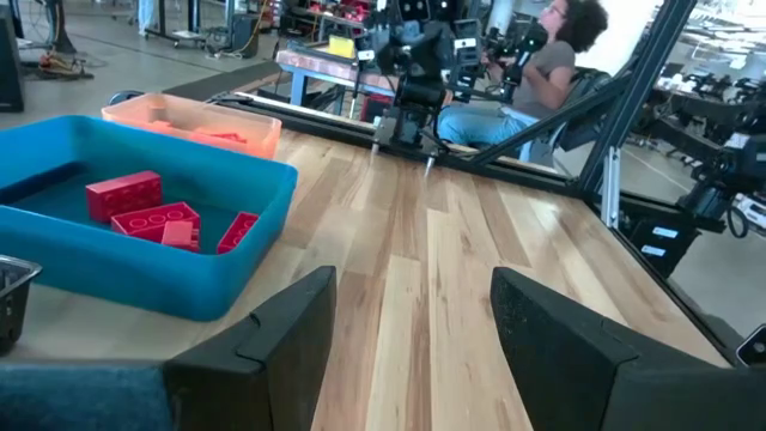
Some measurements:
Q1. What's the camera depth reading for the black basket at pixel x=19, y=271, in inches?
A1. 9.0 inches

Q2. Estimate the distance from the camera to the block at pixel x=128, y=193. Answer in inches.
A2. 14.7 inches

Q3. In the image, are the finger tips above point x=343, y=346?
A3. yep

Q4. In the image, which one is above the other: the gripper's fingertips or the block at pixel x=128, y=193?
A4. the block at pixel x=128, y=193

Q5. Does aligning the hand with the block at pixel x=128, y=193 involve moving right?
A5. nope

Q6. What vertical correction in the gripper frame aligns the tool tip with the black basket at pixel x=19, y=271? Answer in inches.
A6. down: 2.1 inches

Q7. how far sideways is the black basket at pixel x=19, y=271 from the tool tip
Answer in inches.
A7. left: 9.0 inches

